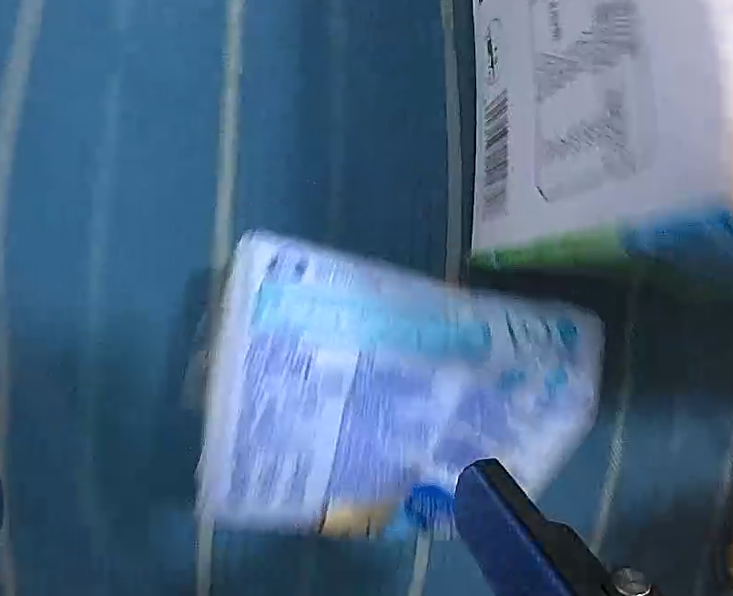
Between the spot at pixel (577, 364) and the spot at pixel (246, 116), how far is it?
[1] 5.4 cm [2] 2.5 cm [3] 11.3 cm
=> [3]
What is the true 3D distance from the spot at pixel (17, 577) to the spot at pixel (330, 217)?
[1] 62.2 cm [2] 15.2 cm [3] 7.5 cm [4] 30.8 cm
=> [2]
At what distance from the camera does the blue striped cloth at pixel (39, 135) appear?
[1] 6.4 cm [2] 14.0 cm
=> [2]
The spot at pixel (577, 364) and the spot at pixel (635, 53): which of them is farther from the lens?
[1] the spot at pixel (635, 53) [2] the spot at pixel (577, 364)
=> [2]
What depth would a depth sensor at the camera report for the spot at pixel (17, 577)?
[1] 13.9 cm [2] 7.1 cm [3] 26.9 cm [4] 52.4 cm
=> [1]
